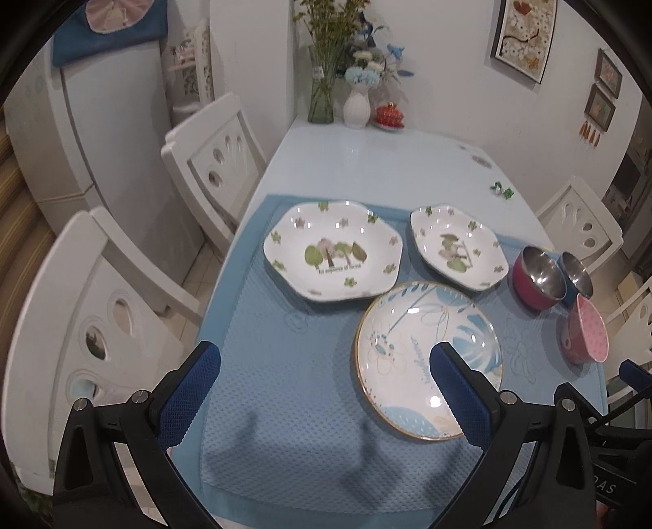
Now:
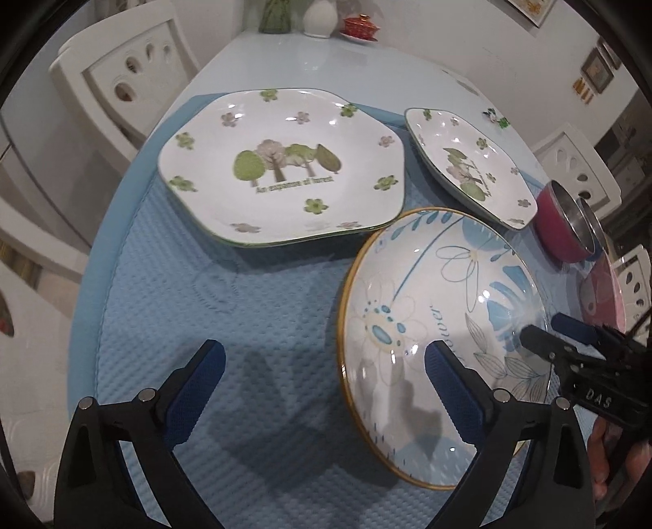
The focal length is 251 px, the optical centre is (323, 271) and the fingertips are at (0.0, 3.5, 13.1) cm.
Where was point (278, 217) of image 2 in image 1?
[331, 287]
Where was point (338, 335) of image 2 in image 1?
[354, 347]
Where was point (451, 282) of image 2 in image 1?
[427, 325]
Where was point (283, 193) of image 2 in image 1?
[333, 274]
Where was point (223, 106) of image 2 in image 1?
[295, 213]
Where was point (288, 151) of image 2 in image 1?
[335, 247]
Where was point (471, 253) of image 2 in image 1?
[443, 308]
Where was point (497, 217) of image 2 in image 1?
[464, 284]
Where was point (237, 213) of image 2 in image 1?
[309, 284]
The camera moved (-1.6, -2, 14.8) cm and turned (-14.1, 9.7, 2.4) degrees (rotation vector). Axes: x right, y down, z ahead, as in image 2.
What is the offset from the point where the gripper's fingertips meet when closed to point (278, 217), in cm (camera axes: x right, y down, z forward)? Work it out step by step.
In image 1: (331, 287)
Lens distortion: small
With the camera's turn undone = (331, 287) rotated by (14.1, -9.7, -2.4) degrees = (287, 225)
Shift in x = 287 - 278 = 9 px, too small to triangulate
Depth by eye ≈ 16.2 cm
Right of the camera = (x - centre x) * depth / focal length = (278 - 323) * 16.2 / 251 = -2.9 cm
Down from the camera = (y - centre y) * depth / focal length = (217 - 271) * 16.2 / 251 = -3.5 cm
From the fingertips = (right, down, depth) - fingertips = (-2.9, -3.5, 16.2) - (0.0, 3.5, 13.1) = (-2.9, -7.0, 3.1) cm
Between the fingers? no
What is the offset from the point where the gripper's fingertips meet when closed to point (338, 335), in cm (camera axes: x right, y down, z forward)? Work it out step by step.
In image 1: (354, 347)
Lens distortion: too large to triangulate
Depth by eye ≈ 11.8 cm
Right of the camera = (x - centre x) * depth / focal length = (338 - 323) * 11.8 / 251 = 0.7 cm
Down from the camera = (y - centre y) * depth / focal length = (335 - 271) * 11.8 / 251 = 3.0 cm
From the fingertips = (right, down, depth) - fingertips = (0.7, 3.0, 11.8) - (0.0, 3.5, 13.1) = (0.7, -0.5, -1.3) cm
Between the fingers? yes
